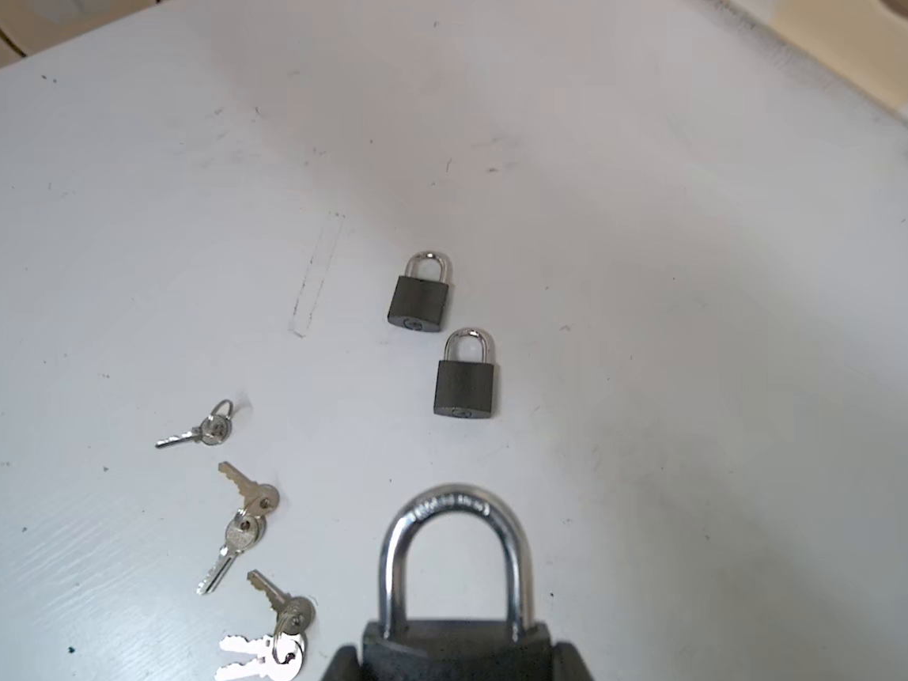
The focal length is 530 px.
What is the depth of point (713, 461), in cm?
28.7
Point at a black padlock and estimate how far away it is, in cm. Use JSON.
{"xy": [467, 380], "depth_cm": 29.4}
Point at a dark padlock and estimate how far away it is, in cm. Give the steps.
Location: (452, 676)
Edges: (363, 662), (550, 662)
Size in pixels = 550 - 363 = 187 px
Physical size ≈ 3.0 cm
Depth = focal length × physical size / size in pixels = 530 × 3.0 / 187 = 8.5 cm
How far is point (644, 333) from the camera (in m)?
0.321
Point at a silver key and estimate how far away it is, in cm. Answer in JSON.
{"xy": [214, 429], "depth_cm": 29.3}
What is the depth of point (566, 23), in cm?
44.9
